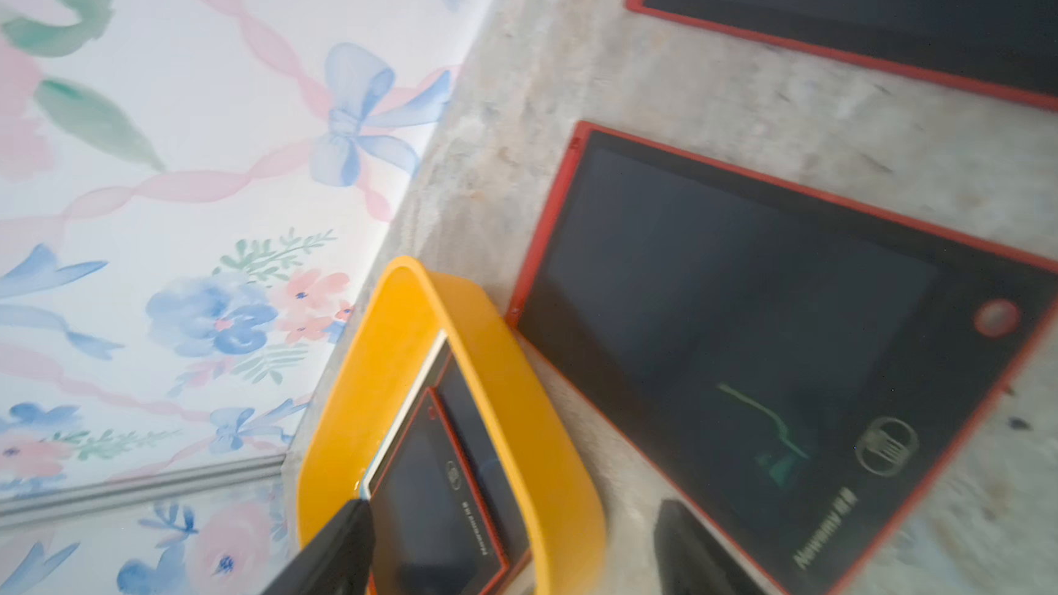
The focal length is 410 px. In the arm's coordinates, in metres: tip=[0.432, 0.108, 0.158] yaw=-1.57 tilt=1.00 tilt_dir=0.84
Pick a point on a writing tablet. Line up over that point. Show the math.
Writing tablet: at (795, 337)
Spot straight below the gripper: (759, 439)
Error right in the image ≈ 0.017 m
Error up in the image ≈ 0.042 m
Image right, in the arm's axes = (cos(yaw), sin(yaw)) = (cos(-1.57), sin(-1.57)) = (0.001, -1.000)
Image up, in the arm's axes = (-sin(yaw), cos(yaw)) = (1.000, 0.001)
Move = error right × image right + error up × image up = 0.017 × (0.001, -1.000) + 0.042 × (1.000, 0.001) = (0.042, -0.017) m
New position = tip + move = (0.432, 0.108) + (0.042, -0.017) = (0.474, 0.091) m
Distance to move = √(0.042² + (-0.017)²) = 0.045 m
Lined up before moving (within 0.02 m)? 0.045 ≥ 0.02, so no
